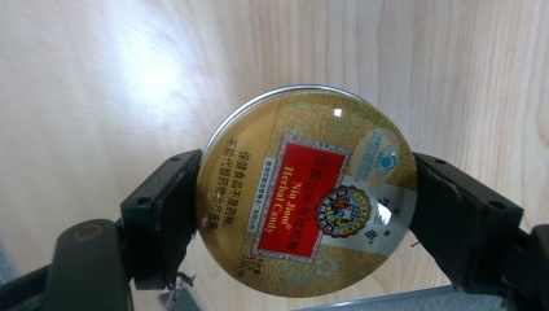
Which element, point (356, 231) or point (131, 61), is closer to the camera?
point (356, 231)

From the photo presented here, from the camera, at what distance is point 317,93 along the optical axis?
7.7 centimetres

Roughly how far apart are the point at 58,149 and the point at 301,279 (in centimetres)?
15.0

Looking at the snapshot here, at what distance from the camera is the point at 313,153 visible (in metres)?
0.079

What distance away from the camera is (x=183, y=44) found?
0.142 metres

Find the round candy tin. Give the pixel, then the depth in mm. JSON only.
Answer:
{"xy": [307, 193], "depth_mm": 83}

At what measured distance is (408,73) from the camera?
0.516ft

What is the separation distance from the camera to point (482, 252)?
6.8cm

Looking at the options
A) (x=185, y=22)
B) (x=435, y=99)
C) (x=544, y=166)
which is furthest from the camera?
(x=544, y=166)

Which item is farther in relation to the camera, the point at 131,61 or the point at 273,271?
the point at 131,61

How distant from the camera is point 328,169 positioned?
0.081 meters

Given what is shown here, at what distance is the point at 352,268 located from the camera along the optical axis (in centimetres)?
9.0

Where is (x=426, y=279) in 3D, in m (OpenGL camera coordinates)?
(0.117, -0.095, -0.215)

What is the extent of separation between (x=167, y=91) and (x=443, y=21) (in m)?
0.152

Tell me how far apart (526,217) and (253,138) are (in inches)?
9.04

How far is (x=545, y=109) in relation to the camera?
0.565ft

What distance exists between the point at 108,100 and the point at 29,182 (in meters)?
0.069

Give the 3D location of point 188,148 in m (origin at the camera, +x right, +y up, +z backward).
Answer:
(-0.049, 0.004, -0.162)
